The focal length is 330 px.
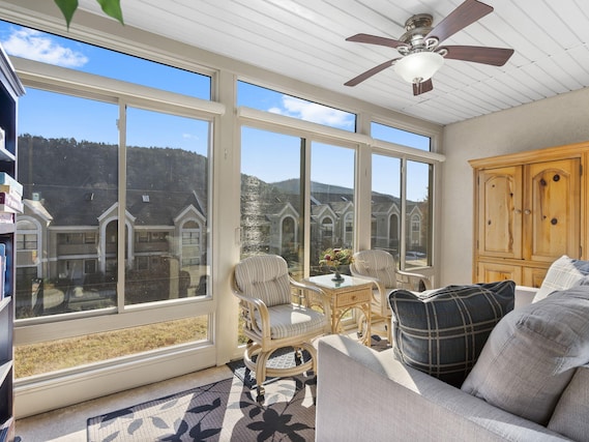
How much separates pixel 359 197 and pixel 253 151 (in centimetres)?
137

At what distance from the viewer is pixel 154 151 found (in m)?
2.56

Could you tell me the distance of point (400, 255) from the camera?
423cm

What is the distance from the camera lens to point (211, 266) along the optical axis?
277 cm

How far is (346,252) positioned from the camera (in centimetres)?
303

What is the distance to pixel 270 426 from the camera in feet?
6.39

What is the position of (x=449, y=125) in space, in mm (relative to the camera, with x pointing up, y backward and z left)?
(1318, -4514, -2148)

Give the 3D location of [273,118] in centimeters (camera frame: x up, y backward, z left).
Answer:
(93, -298, 19)

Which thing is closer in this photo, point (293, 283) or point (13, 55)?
point (13, 55)

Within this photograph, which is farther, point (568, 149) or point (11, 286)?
point (568, 149)

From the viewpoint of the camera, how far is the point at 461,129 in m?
4.37

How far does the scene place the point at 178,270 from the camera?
105 inches

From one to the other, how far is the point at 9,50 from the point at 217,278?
6.64ft

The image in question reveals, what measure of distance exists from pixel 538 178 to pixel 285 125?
2.51 meters

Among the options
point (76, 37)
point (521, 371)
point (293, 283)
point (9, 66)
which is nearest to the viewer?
point (521, 371)

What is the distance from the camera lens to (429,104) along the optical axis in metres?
3.75

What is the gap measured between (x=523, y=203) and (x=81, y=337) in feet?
13.2

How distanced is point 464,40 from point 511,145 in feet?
6.52

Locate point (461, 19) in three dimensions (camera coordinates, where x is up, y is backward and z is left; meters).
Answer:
(1.01, -1.63, -0.83)

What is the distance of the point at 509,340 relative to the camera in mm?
951

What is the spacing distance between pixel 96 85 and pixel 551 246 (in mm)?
4021

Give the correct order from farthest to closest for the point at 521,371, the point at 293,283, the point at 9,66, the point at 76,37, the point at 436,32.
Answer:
the point at 293,283 > the point at 76,37 > the point at 436,32 > the point at 9,66 > the point at 521,371

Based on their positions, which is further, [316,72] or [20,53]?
[316,72]
